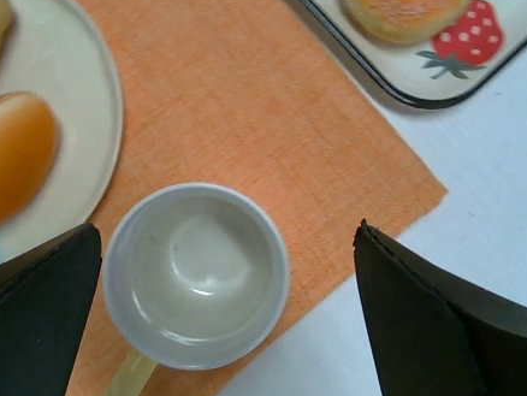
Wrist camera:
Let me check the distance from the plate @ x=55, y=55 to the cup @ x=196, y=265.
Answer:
16.3 centimetres or so.
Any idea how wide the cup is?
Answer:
About 7.8 centimetres, judging by the image.
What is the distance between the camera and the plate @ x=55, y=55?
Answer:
Depth: 30.4 centimetres.
